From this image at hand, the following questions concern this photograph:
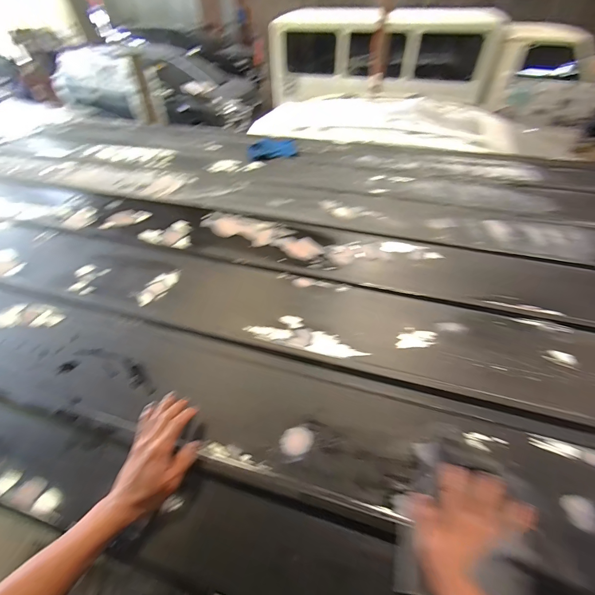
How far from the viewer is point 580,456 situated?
0.455 metres

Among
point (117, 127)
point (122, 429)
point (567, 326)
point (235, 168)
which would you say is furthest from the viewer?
point (117, 127)

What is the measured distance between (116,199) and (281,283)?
708mm

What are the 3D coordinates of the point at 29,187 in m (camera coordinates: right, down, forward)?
(-1.004, -0.410, 1.122)

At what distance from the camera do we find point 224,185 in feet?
3.502

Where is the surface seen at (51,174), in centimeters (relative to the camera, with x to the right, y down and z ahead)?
(-94.8, -47.4, 115.7)

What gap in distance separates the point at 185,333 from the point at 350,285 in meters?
0.377

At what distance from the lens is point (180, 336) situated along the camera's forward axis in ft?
2.037

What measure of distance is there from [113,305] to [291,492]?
0.541 meters

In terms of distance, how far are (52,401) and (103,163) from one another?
3.707ft

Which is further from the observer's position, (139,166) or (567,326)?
(139,166)

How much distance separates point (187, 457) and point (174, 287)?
0.403 meters

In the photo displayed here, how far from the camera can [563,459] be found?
45.7 centimetres

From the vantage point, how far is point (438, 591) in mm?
339

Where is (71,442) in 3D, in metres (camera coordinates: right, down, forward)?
(-0.370, 0.238, 0.491)

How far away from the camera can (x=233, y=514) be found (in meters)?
0.424

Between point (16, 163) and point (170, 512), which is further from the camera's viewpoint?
point (16, 163)

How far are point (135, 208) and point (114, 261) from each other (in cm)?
26.7

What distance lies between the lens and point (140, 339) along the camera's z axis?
1.998ft

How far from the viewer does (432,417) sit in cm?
49.9

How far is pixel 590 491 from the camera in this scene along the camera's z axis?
428 millimetres

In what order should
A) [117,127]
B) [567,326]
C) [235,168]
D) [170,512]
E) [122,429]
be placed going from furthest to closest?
[117,127]
[235,168]
[567,326]
[122,429]
[170,512]
